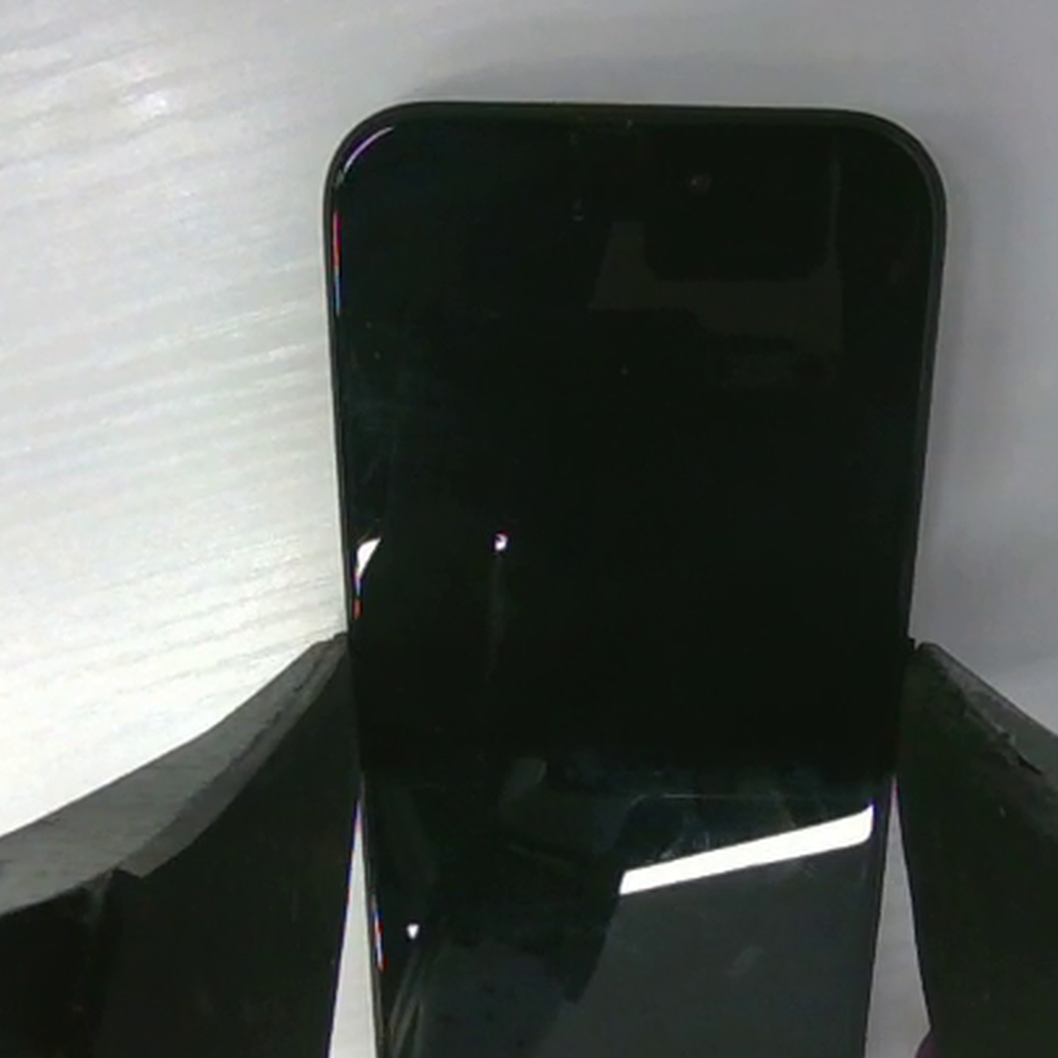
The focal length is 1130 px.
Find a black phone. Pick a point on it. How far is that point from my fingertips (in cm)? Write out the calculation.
Where the fingertips would meet: at (636, 667), depth ≈ 15.0 cm
Black phone: at (634, 277), depth ≈ 12.5 cm
Ahead = object depth - fingertip depth = 12.5 - 15.0 = -2.5 cm
Right of the fingertips ≈ 0.0 cm
Down from the fingertips ≈ -4.6 cm
Total distance = sqrt(ahead^2 + right^2 + down^2) = sqrt((-2.5)^2 + 0.0^2 + (-4.6)^2) = 5.2 cm
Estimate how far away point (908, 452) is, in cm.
13.1
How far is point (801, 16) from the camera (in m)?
0.129
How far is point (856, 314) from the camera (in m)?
0.126
